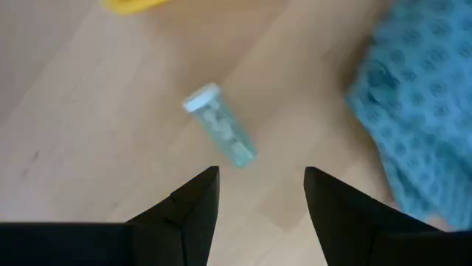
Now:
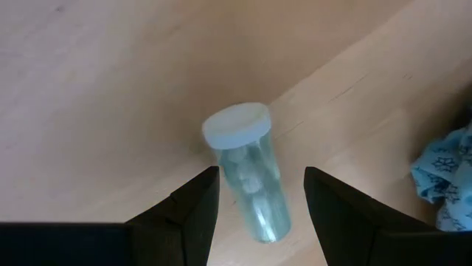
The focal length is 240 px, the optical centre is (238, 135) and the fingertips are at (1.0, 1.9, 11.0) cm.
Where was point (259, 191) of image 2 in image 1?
[232, 138]
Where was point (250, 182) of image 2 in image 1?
[224, 133]
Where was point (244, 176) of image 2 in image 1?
[219, 129]
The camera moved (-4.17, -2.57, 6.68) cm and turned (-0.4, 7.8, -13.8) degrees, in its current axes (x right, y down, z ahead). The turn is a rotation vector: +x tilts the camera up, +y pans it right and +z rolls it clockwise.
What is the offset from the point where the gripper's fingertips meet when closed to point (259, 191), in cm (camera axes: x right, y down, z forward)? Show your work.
In image 1: (232, 138)
Lens distortion: small
With the camera's turn undone = (232, 138) rotated by (0.4, -7.8, 13.8) degrees = (199, 131)
Shift in x = 199 - 259 = -60 px
Pixels from centre = 199 - 238 = -39 px
Depth = (focal length * move right - pixels from centre * move ahead) / shift = (240 * (-4.17) - (-39) * 6.68) / (-60) = (-1000.8 - (-260.52)) / (-60) = -740.28 / (-60) = 12.3 cm
Right of the camera = (x - centre x) * depth / focal length = (259 - 238) * 12.3 / 240 = 1.1 cm
Down from the camera = (y - centre y) * depth / focal length = (191 - 135) * 12.3 / 240 = 2.9 cm
Offset = (right, down, depth) - fingertips = (1.1, 2.9, 12.3) - (1.0, 1.9, 11.0) = (0.1, 1.0, 1.3) cm
Between the fingers? maybe
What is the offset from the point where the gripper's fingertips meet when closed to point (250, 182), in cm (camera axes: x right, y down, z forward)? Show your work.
In image 1: (224, 133)
Lens distortion: small
With the camera's turn undone = (224, 133) rotated by (0.4, -7.8, 13.8) degrees = (192, 124)
Shift in x = 192 - 250 = -58 px
Pixels from centre = 192 - 238 = -46 px
Depth = (focal length * move right - pixels from centre * move ahead) / shift = (240 * (-4.17) - (-46) * 6.68) / (-58) = (-1000.8 - (-307.28)) / (-58) = -693.52 / (-58) = 12.0 cm
Right of the camera = (x - centre x) * depth / focal length = (250 - 238) * 12.0 / 240 = 0.6 cm
Down from the camera = (y - centre y) * depth / focal length = (182 - 135) * 12.0 / 240 = 2.4 cm
Offset = (right, down, depth) - fingertips = (0.6, 2.4, 12.0) - (1.0, 1.9, 11.0) = (-0.4, 0.5, 1.0) cm
Between the fingers? maybe
